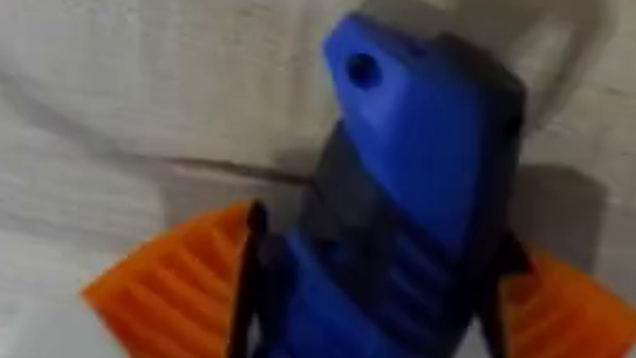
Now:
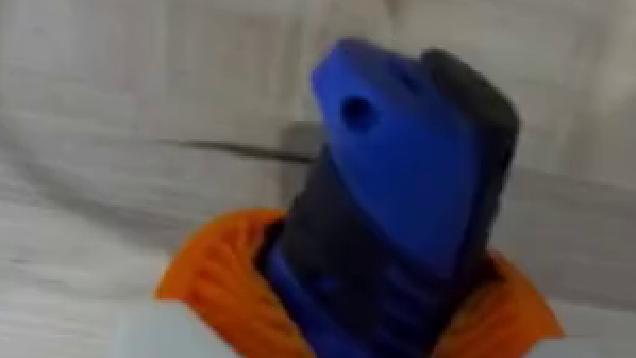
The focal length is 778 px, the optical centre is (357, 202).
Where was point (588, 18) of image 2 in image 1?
out of view
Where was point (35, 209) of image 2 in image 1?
out of view
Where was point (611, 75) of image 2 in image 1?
out of view
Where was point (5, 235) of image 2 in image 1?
out of view
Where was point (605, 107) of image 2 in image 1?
out of view
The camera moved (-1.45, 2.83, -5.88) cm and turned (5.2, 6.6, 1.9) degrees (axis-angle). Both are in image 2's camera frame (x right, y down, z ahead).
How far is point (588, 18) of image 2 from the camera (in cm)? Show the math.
Same point in image 1: out of view, so can't triangulate
Depth by eye ~ 24.2 cm
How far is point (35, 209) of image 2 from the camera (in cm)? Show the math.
Same point in image 1: out of view, so can't triangulate
Depth by eye ~ 25.7 cm
